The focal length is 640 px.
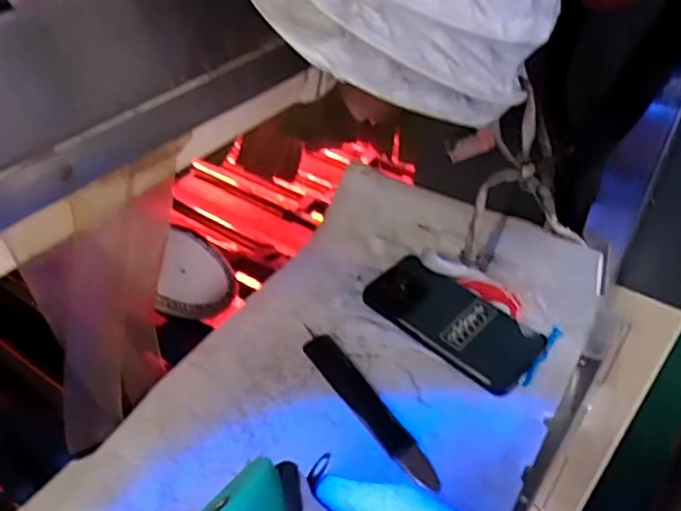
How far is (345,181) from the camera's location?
69.7 cm

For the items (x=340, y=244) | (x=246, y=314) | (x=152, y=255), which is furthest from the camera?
(x=340, y=244)

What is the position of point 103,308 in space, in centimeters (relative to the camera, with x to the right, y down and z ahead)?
(-17.4, 3.9, 46.7)

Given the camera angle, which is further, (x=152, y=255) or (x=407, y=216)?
(x=407, y=216)

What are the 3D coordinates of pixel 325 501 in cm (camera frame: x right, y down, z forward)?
(-0.9, 14.7, 38.0)

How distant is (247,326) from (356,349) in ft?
0.337

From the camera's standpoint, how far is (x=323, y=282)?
633 mm

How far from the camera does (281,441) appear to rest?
1.674 feet

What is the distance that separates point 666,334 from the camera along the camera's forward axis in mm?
613

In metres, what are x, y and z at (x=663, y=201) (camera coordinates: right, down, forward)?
(0.269, -0.045, 0.530)

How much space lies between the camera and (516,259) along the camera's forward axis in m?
0.614

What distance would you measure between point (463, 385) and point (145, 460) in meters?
0.267

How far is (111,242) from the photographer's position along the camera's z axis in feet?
1.437

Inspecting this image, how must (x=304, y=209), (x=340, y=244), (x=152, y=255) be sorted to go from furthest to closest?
1. (x=304, y=209)
2. (x=340, y=244)
3. (x=152, y=255)

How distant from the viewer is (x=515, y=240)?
62.1 cm

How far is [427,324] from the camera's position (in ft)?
1.909

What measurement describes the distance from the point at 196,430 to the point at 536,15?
1.269ft

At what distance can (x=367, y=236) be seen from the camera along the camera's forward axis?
2.203 ft

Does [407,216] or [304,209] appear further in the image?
[304,209]

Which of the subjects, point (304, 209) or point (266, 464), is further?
point (304, 209)

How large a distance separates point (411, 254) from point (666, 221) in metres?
0.240

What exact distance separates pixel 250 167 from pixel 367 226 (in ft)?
0.768

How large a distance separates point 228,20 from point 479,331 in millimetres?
337
